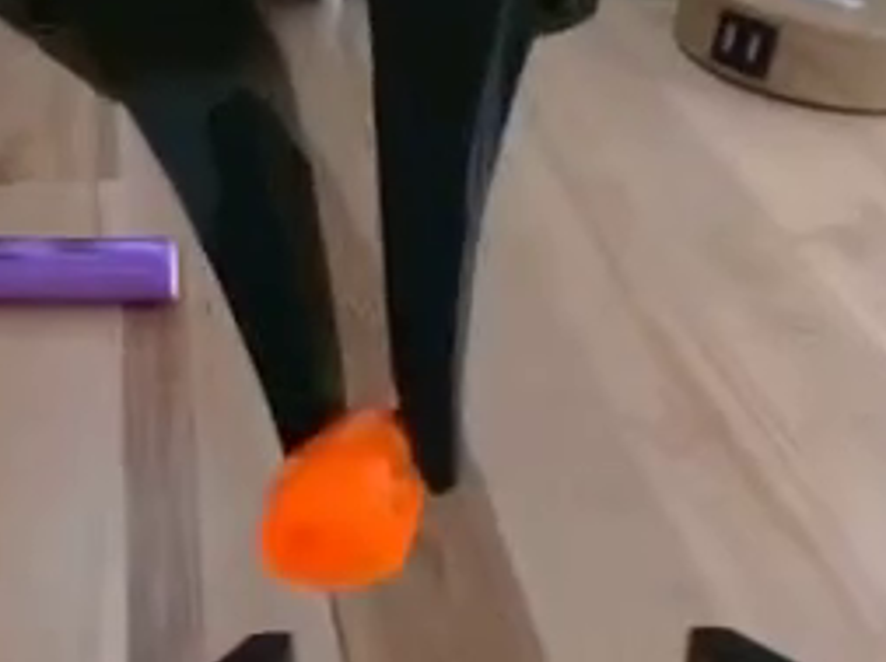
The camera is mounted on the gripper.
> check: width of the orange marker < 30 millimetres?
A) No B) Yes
B
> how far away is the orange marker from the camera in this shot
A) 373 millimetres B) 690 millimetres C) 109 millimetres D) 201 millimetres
C
